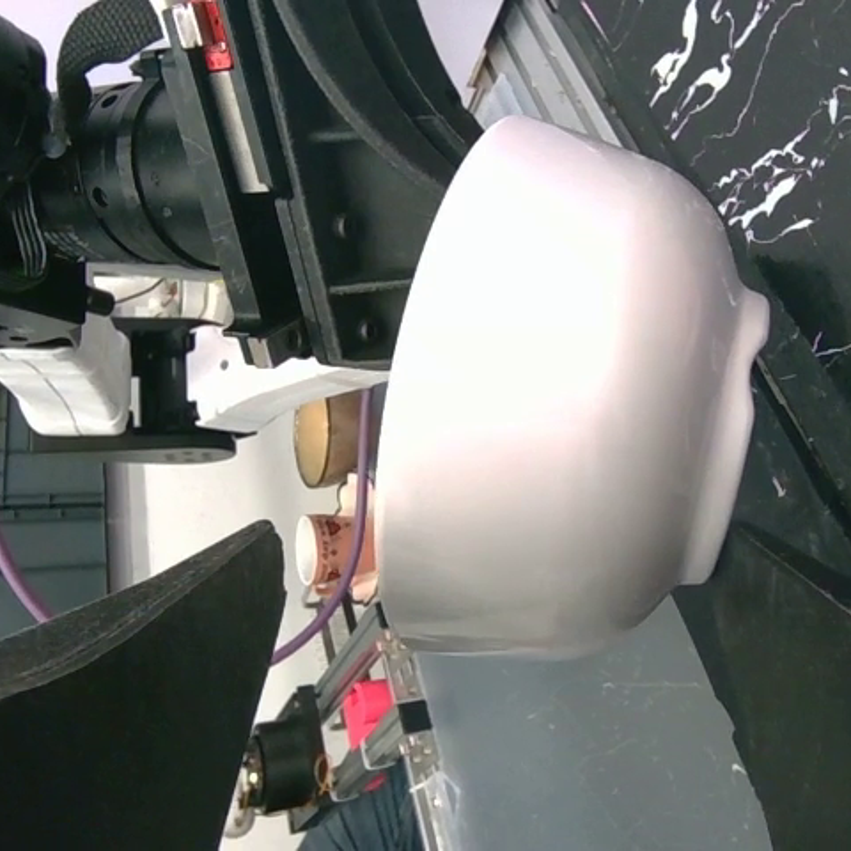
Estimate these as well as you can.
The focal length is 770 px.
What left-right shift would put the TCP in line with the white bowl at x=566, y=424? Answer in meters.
right by 0.010
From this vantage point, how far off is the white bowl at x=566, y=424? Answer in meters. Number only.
0.110
